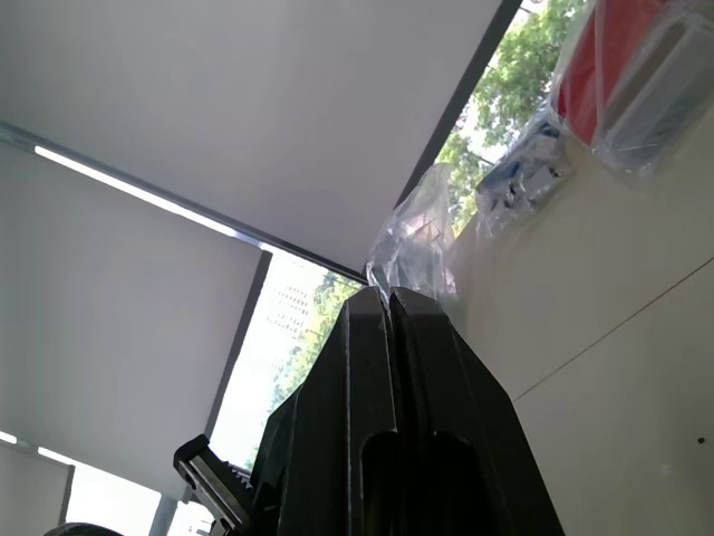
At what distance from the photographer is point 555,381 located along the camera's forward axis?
13.21 inches

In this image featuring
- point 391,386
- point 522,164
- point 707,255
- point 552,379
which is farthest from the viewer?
point 522,164

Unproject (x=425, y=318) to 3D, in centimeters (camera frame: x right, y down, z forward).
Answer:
(1.3, 0.9, 7.5)

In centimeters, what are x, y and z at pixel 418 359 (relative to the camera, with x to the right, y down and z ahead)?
(1.0, 1.4, 6.7)

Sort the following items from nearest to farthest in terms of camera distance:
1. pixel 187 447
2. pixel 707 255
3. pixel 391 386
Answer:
pixel 391 386 < pixel 187 447 < pixel 707 255

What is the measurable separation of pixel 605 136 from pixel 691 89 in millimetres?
56

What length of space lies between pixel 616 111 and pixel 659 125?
32 mm

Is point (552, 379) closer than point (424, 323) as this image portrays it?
No

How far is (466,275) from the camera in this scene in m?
0.61

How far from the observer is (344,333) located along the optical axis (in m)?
0.08

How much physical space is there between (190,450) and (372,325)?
0.502 ft

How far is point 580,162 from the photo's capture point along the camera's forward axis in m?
0.43

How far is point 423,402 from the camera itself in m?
0.06

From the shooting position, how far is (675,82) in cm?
27.4

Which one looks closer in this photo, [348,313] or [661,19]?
[348,313]

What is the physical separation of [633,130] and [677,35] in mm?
58

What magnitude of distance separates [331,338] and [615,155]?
32.0 centimetres

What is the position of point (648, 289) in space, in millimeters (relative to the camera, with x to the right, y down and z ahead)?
(189, 14, 277)

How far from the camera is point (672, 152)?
0.29 meters

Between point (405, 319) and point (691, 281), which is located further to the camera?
point (691, 281)

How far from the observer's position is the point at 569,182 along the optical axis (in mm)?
443

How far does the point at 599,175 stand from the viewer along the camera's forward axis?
387mm

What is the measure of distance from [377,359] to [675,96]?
315 millimetres
